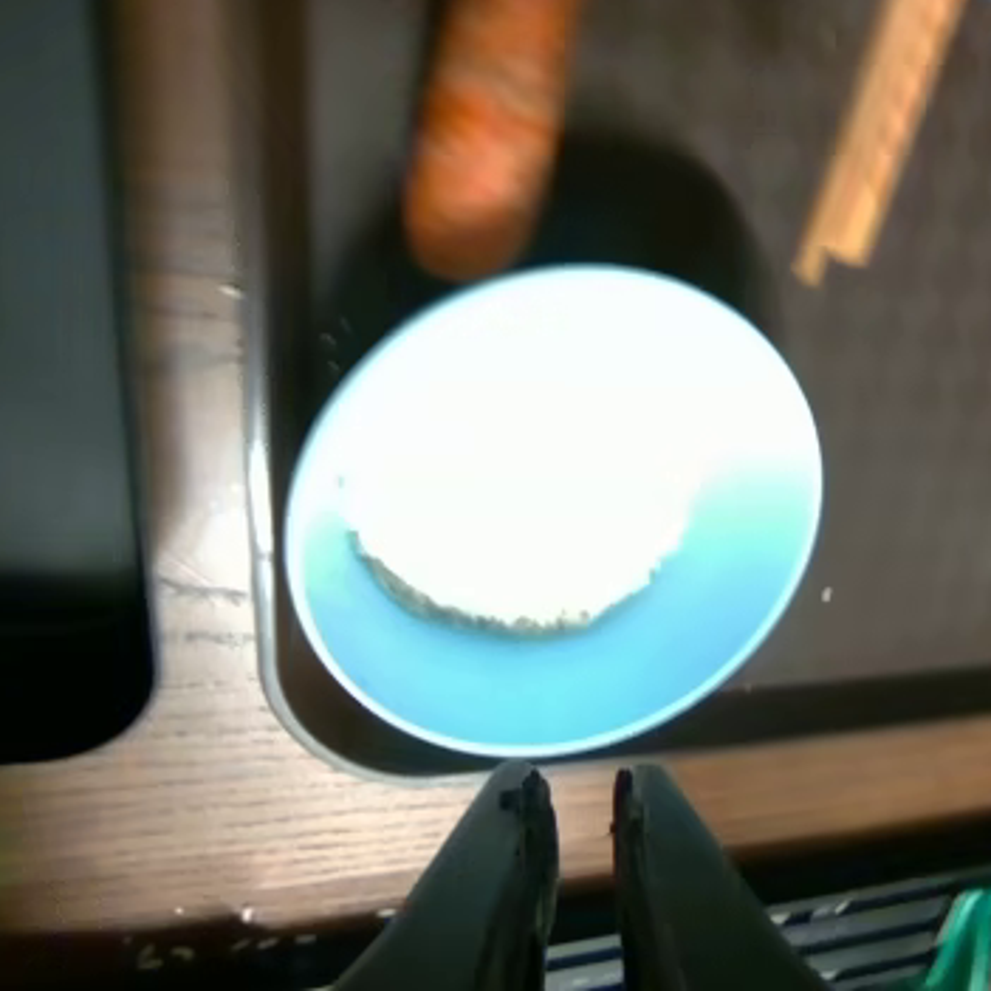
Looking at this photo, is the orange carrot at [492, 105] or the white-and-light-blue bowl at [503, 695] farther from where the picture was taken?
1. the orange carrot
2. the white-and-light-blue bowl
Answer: 2.
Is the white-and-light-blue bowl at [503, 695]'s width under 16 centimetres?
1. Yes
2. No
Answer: 1.
